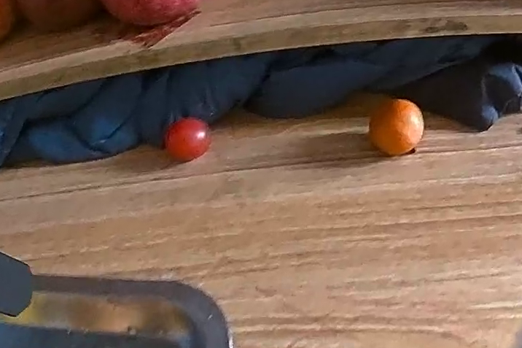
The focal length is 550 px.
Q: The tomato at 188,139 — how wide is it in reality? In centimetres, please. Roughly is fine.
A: Approximately 3cm
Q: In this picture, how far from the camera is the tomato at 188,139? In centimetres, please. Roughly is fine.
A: Approximately 29cm
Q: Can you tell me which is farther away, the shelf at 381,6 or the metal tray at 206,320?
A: The shelf
